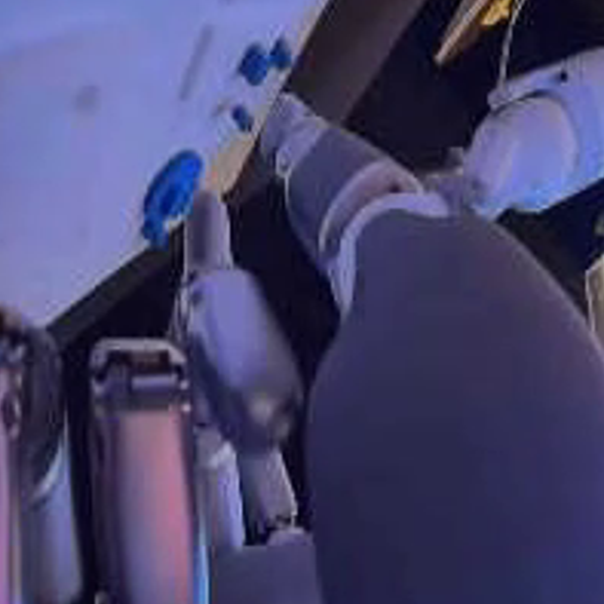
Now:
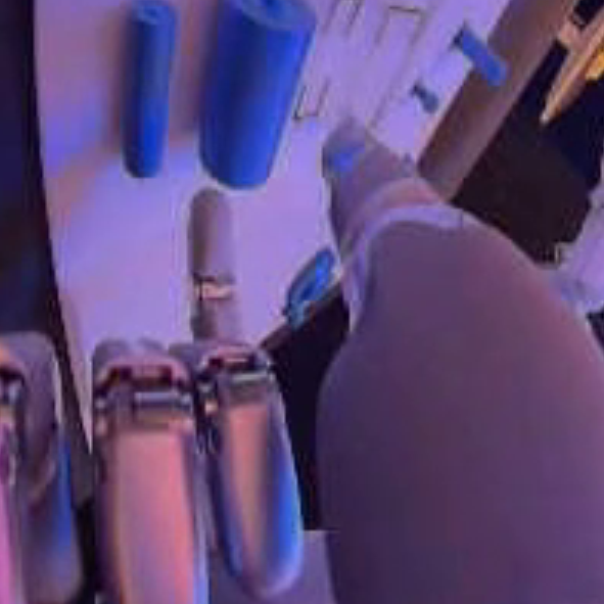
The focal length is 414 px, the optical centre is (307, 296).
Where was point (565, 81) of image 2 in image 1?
[460, 24]
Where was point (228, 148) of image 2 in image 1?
out of view
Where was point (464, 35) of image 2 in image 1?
out of view
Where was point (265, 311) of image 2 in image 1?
[112, 222]
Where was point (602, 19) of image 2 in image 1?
out of view
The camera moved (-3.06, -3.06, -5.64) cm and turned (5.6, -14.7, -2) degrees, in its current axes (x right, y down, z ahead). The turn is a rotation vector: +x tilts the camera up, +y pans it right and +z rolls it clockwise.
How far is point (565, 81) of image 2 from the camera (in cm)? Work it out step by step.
Match in image 1: (460, 24)
Lens distortion: too large to triangulate
Depth by eye ≈ 143.1 cm
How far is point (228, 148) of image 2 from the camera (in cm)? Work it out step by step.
Match in image 1: out of view, so can't triangulate
Depth by eye ≈ 15.2 cm
